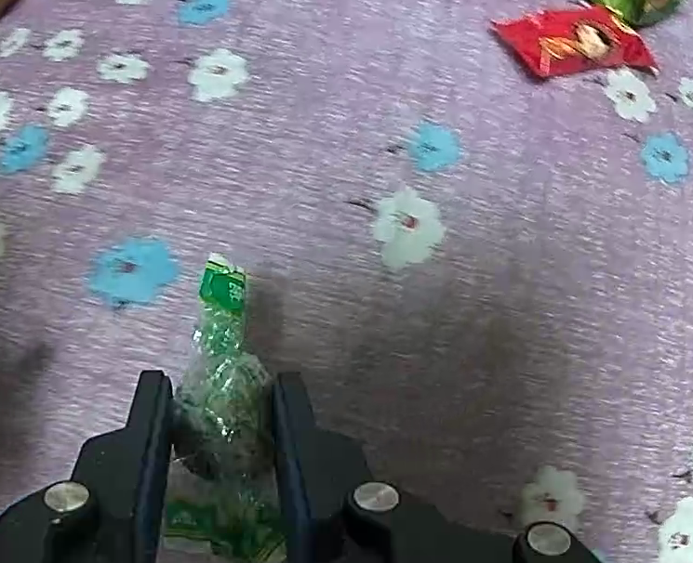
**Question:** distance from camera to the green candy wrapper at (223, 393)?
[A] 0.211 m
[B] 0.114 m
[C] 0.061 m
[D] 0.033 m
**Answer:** [B]

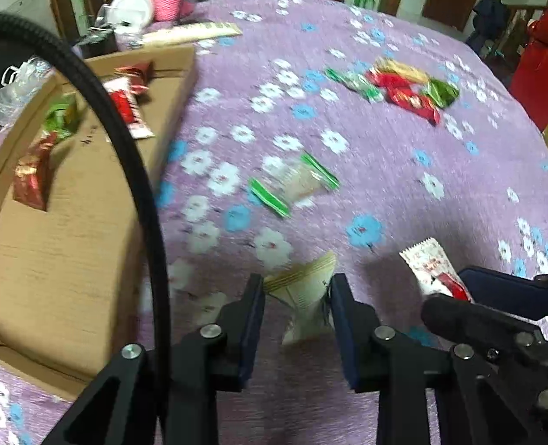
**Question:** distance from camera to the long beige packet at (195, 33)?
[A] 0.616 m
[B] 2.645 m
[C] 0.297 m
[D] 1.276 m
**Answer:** [C]

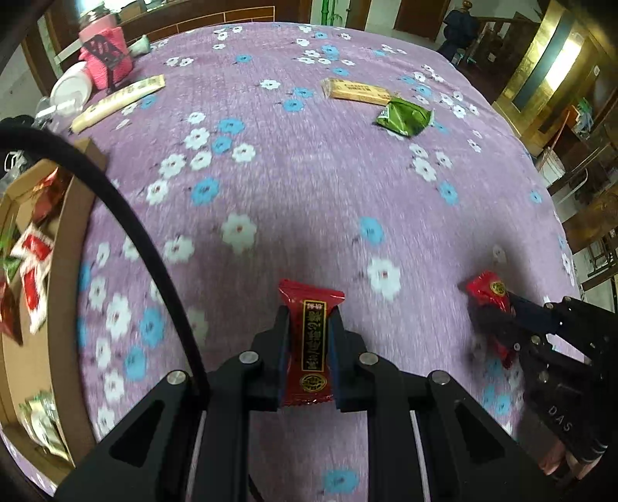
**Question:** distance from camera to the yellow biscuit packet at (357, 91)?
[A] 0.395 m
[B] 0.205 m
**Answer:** [B]

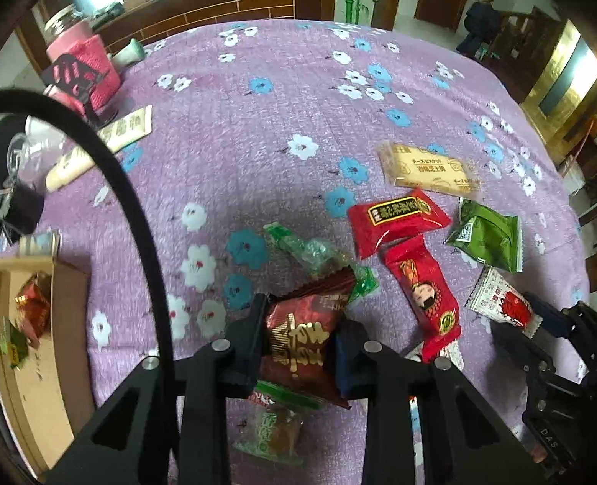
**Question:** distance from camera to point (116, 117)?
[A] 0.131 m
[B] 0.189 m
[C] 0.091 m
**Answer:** [B]

